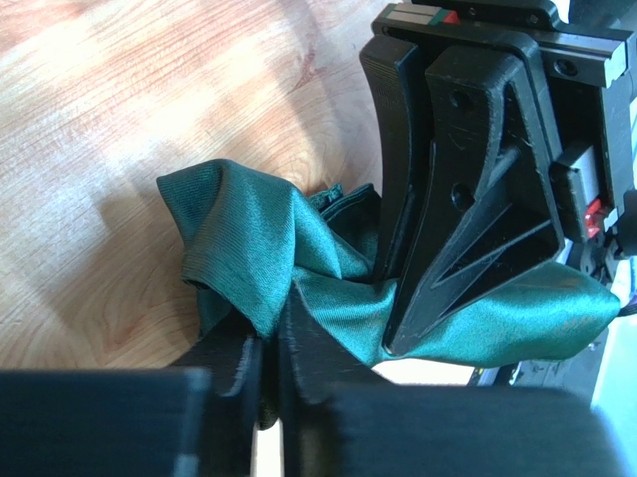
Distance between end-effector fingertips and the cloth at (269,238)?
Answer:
I estimate 0.034 m.
